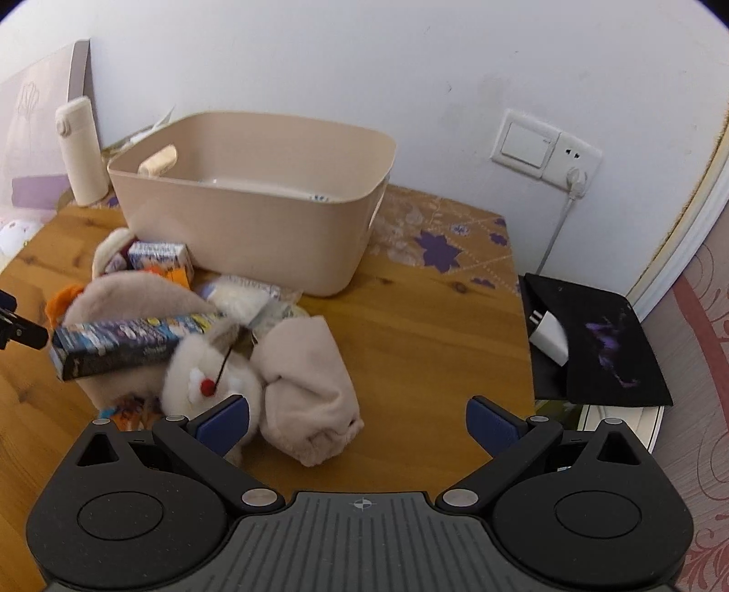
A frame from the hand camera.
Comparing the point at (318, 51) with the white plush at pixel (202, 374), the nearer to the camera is the white plush at pixel (202, 374).
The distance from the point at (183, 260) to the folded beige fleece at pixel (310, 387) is 19.7 cm.
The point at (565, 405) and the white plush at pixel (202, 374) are 47.8 cm apart.
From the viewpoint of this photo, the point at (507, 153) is 43.5 cm away.
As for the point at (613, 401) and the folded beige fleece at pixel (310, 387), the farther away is the point at (613, 401).
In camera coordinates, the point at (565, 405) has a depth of 43.4 cm.
